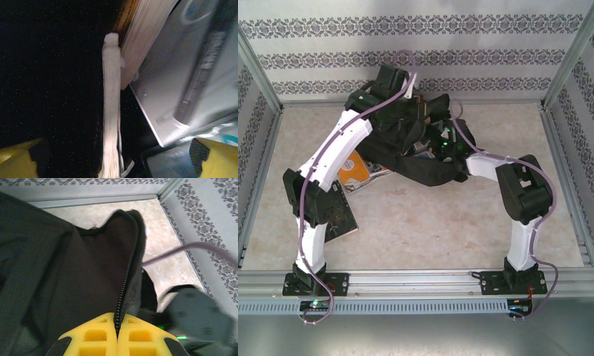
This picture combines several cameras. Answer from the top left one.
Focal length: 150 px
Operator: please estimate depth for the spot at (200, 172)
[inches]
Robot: 3.3 inches, roughly.
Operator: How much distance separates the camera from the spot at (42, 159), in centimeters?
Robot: About 8.7 centimeters from the camera.
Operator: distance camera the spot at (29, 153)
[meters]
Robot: 0.075 meters.
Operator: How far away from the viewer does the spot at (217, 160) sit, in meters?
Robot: Maybe 0.069 meters.
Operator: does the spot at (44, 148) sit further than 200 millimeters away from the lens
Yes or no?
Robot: no
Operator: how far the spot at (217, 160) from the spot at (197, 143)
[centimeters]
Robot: About 1.7 centimeters.
